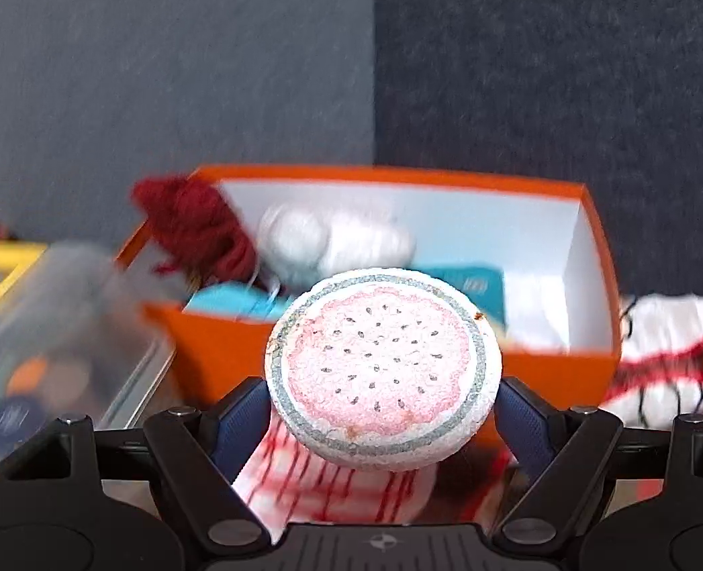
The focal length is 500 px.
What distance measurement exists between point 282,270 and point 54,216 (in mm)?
371

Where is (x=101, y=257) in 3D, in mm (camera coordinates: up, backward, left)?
(13, -226, 123)

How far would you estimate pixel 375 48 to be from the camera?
14.54 inches

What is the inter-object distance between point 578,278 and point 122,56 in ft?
1.50

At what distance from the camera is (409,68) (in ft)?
1.22

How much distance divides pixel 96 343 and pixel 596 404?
26.1 centimetres

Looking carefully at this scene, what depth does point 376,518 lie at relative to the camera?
0.949ft

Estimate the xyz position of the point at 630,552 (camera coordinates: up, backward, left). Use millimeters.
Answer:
(-33, -48, -33)

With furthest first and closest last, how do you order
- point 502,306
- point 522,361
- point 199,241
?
point 502,306 → point 199,241 → point 522,361

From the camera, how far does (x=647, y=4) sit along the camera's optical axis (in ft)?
0.94

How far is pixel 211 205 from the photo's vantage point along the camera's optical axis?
0.31m

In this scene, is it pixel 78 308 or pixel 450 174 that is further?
pixel 450 174

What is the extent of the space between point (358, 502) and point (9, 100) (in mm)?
589

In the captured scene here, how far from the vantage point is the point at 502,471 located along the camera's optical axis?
0.30 meters

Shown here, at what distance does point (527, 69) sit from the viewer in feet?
1.13

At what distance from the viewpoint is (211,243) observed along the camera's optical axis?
316mm

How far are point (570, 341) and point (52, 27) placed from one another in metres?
0.60

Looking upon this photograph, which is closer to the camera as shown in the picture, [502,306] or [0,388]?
[0,388]

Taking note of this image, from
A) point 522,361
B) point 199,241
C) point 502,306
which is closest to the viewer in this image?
point 522,361

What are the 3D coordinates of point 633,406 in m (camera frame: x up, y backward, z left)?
(-0.086, -0.306, -0.196)

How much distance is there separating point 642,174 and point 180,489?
1.305 feet

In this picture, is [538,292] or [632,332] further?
[538,292]

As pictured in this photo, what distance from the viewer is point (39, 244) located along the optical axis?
552 millimetres
